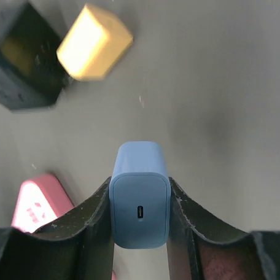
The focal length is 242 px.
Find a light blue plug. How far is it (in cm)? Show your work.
Pixel: (140, 192)
Edge pixels: (109, 195), (170, 195)
Apparent size = 170 - 109 = 61 px
Physical size ≈ 2.8 cm
Depth = focal length * physical size / apparent size = 242 * 2.8 / 61 = 11.1 cm
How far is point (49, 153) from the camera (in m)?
0.272
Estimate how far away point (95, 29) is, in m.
0.159
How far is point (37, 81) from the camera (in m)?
0.182
